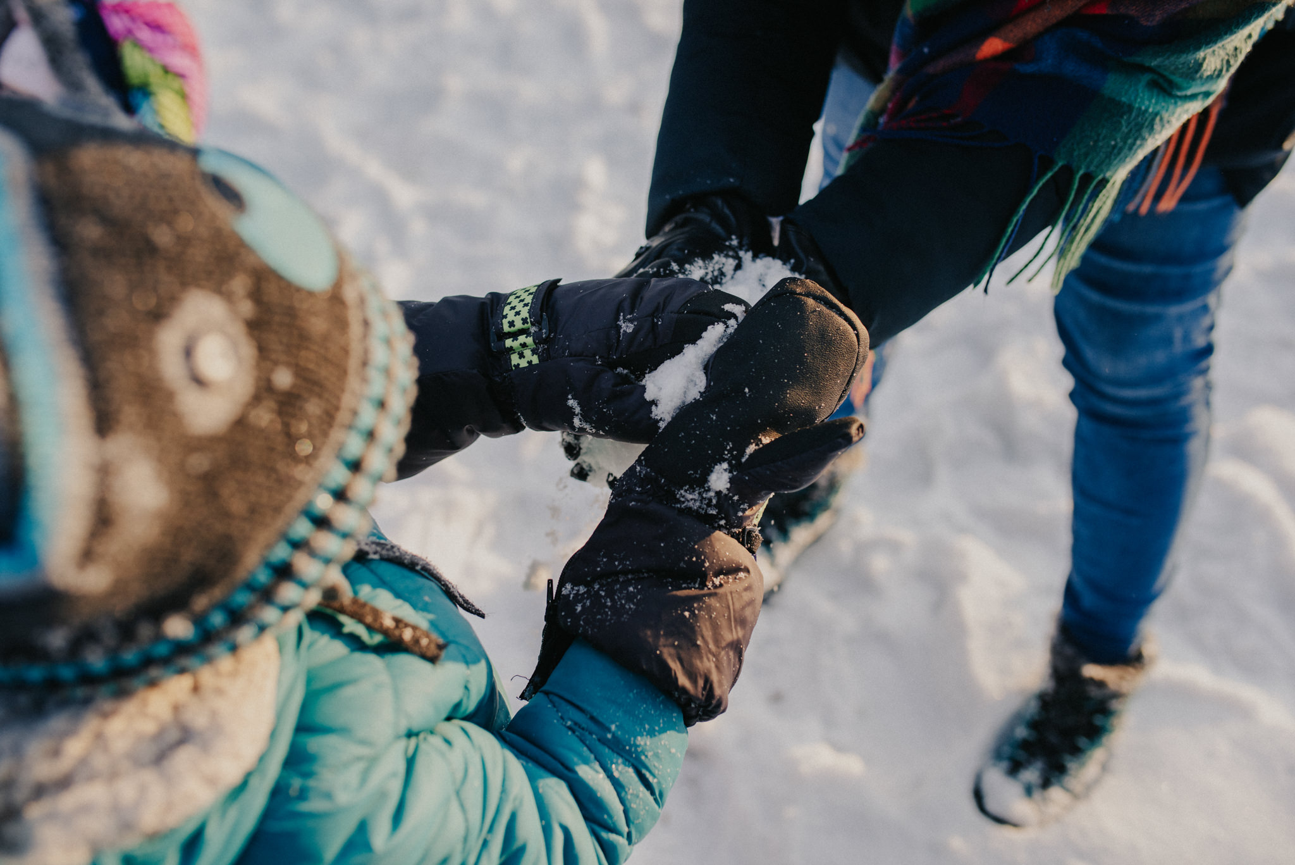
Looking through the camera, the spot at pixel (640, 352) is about 0.562 m away.
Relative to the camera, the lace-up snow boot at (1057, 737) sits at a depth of 0.806 m.
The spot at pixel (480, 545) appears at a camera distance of 0.898 m.
